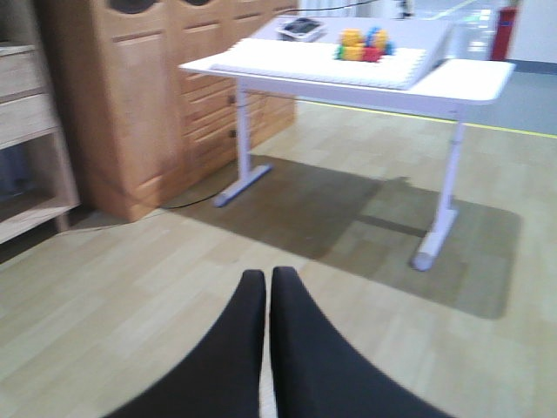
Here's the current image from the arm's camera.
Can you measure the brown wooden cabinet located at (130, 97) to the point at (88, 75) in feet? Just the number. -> 0.6
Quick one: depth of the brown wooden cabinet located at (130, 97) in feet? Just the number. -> 5.8
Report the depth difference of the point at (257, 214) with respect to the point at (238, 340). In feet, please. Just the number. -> 6.2
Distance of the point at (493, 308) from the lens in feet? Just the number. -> 4.6
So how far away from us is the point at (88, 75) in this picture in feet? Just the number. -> 5.5
